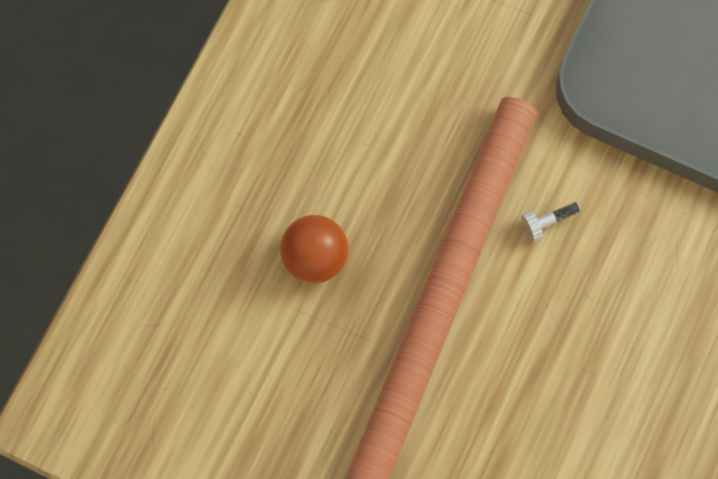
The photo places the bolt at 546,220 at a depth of 1022 millimetres.
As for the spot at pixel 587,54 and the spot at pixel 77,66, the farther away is the spot at pixel 77,66.
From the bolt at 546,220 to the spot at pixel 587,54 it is 122 millimetres.
